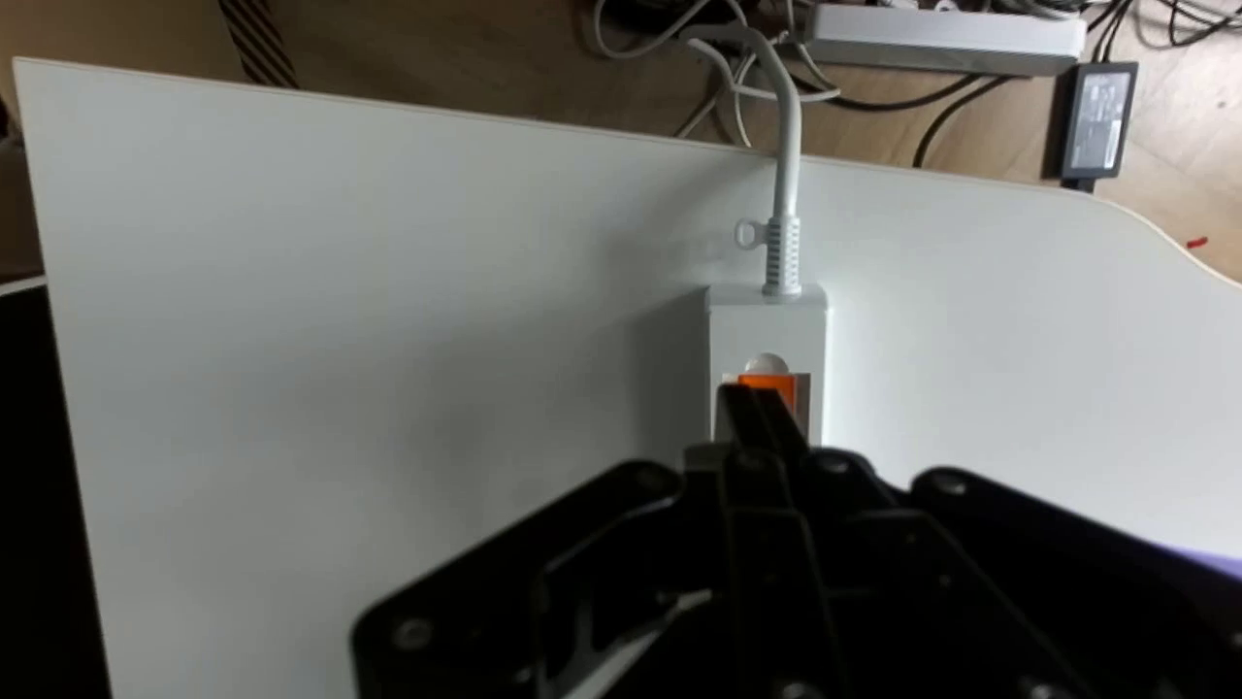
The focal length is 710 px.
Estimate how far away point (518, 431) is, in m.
0.35
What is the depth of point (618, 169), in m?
0.30
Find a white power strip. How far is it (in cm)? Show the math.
Pixel: (959, 42)
Edge pixels: (807, 33), (1083, 49)
Span in the image = sqrt((1083 - 807)^2 + (49 - 33)^2) = 276 px
Real span ≈ 32.4 cm
Depth = focal length * real span / span in the image = 710 * 32.4 / 276 = 83.3 cm
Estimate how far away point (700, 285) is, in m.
0.31
